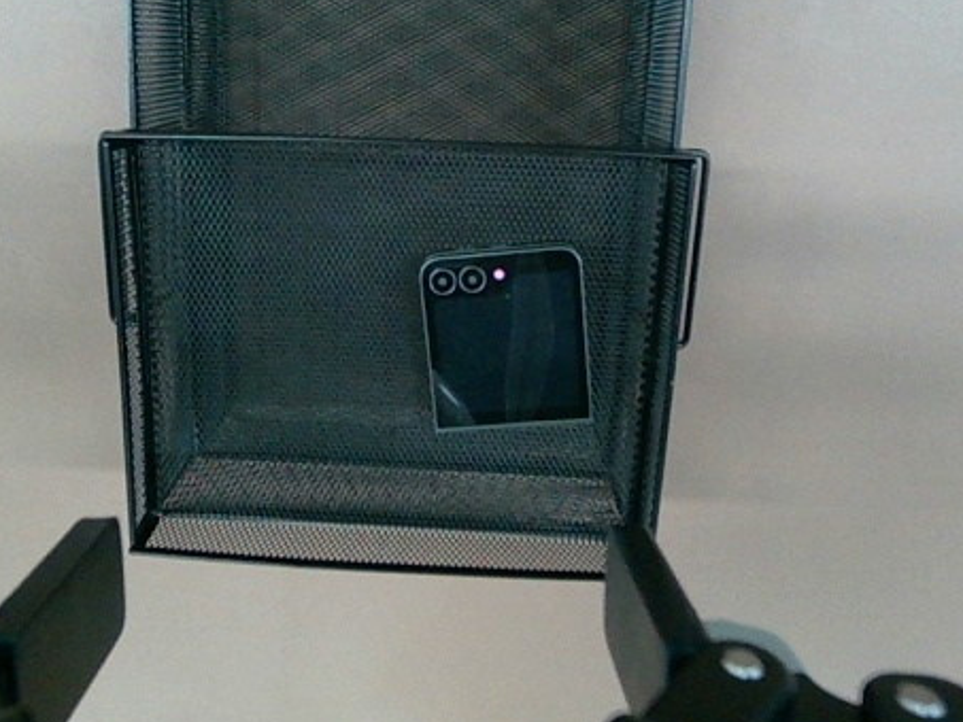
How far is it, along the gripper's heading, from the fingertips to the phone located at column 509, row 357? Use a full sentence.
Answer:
The gripper's remaining advance to be level with the phone located at column 509, row 357 is 21.0 centimetres.
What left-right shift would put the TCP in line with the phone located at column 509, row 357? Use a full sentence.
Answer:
The arm's lateral step to align the jaws with the phone located at column 509, row 357 is 5.0 centimetres to the right.
